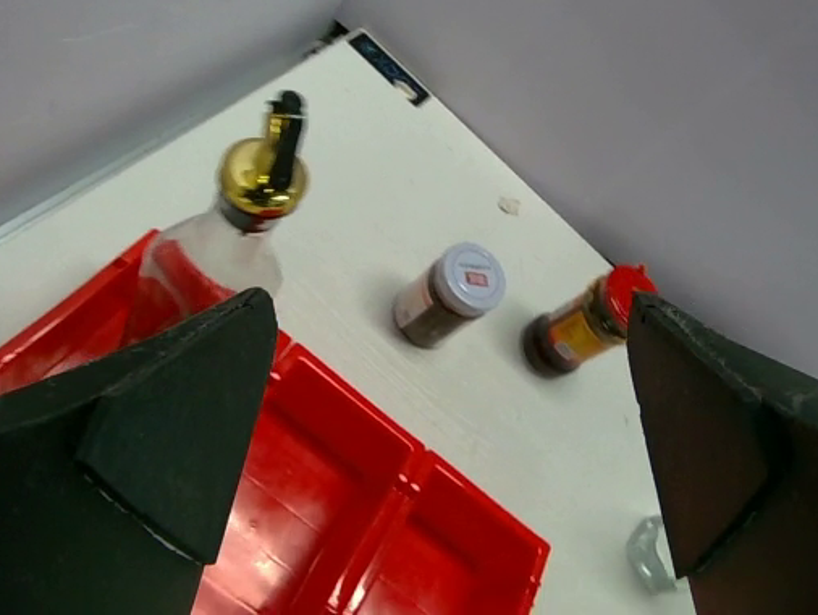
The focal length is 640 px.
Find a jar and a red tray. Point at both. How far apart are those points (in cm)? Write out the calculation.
Jar: at (459, 287), depth ≈ 51.4 cm
Red tray: at (351, 521), depth ≈ 43.5 cm
Difference across the image ≈ 17.2 cm
Depth difference = 51.4 - 43.5 = 7.9 cm
Straight-line distance = sqrt(difference across the image^2 + depth difference^2) = sqrt(17.2^2 + 7.9^2) = 18.9 cm
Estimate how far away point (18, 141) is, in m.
0.429
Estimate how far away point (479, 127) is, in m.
0.771
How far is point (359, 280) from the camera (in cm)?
57.8
